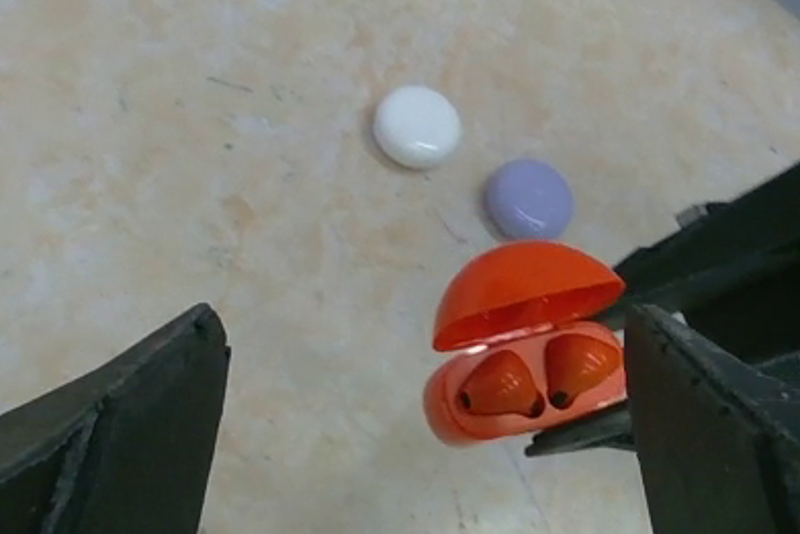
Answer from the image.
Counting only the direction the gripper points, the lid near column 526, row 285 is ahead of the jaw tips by 1.9 centimetres.
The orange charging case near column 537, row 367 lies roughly 4.2 centimetres from the fingertips.
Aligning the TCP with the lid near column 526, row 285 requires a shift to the right.
